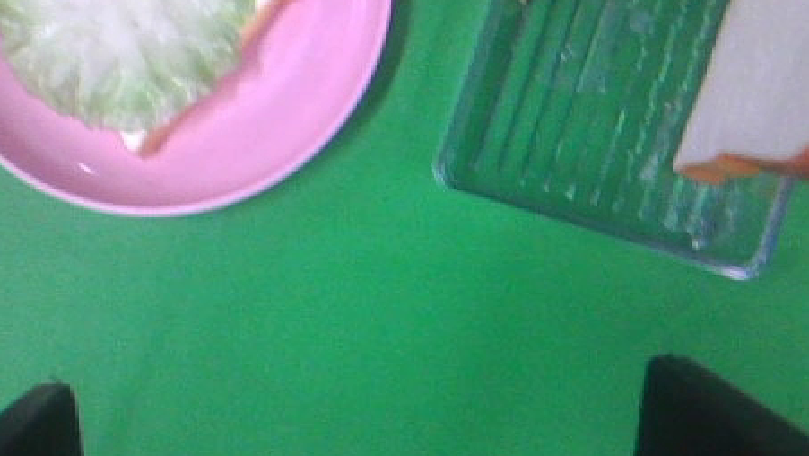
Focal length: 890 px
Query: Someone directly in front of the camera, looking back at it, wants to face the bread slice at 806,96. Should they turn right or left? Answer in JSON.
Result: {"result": "left"}
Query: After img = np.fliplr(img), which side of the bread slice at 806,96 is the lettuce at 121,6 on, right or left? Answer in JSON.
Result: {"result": "right"}
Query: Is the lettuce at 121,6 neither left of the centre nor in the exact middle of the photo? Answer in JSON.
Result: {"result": "no"}
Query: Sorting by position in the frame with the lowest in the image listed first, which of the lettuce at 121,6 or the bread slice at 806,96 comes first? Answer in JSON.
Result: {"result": "the bread slice"}
